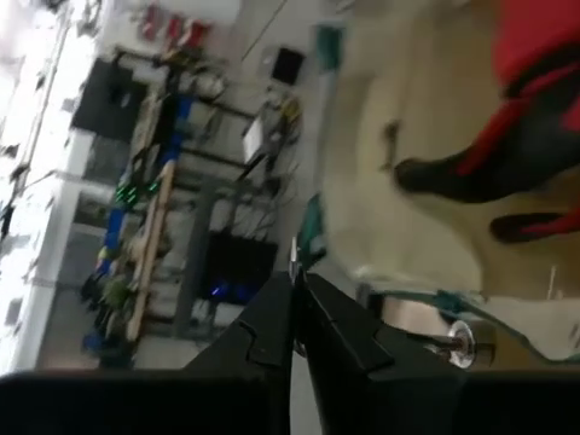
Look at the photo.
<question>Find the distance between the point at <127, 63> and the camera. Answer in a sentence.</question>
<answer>The distance from the camera to the point at <127, 63> comes out to 2.72 metres.</answer>
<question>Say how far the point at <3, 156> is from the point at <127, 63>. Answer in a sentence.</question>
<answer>distance from the point at <3, 156> to the point at <127, 63> is roughly 1.91 metres</answer>
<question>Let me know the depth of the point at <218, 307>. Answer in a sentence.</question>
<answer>From the viewpoint of this photo, the point at <218, 307> is 2.87 metres away.</answer>
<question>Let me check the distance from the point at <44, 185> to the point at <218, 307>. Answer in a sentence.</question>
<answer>The point at <218, 307> lies at a distance from the point at <44, 185> of about 2.29 metres.</answer>
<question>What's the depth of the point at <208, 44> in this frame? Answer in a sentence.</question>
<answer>The camera is separated from the point at <208, 44> by 5.06 metres.</answer>
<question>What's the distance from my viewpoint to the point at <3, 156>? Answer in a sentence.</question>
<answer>From the lens, the point at <3, 156> is about 3.59 metres away.</answer>
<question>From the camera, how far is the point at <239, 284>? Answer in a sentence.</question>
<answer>From where the picture was taken, the point at <239, 284> is about 2.61 metres away.</answer>
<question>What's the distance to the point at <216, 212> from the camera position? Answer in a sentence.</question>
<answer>Seen from the camera, the point at <216, 212> lies at a depth of 3.06 metres.</answer>
